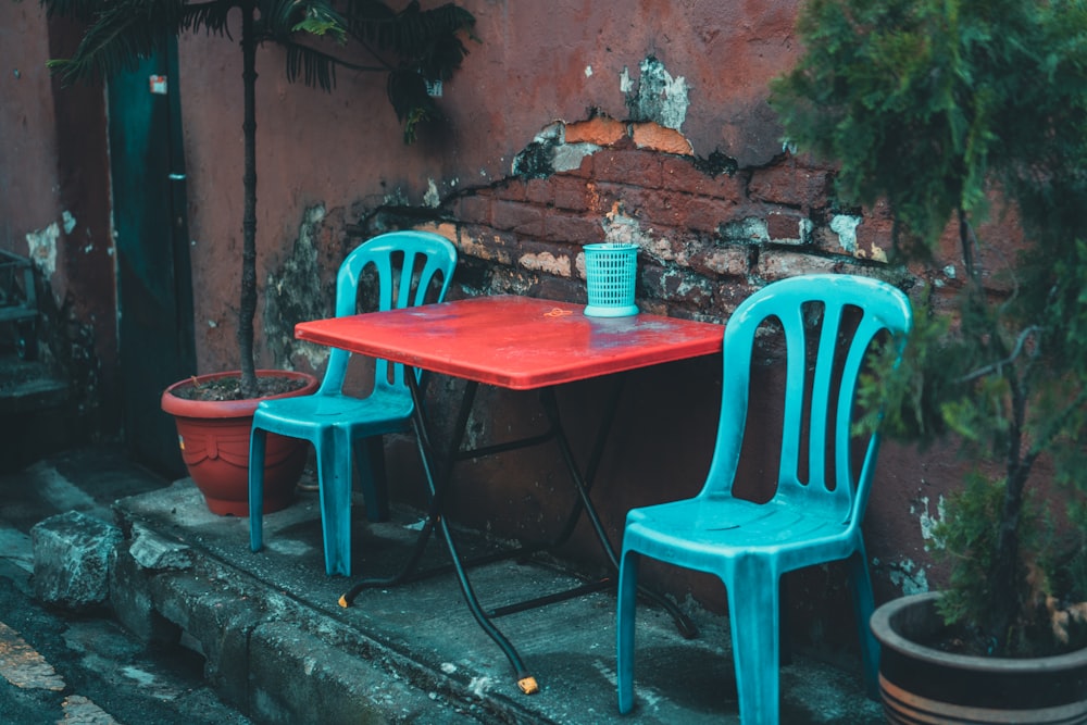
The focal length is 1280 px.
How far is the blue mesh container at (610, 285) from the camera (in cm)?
358.8
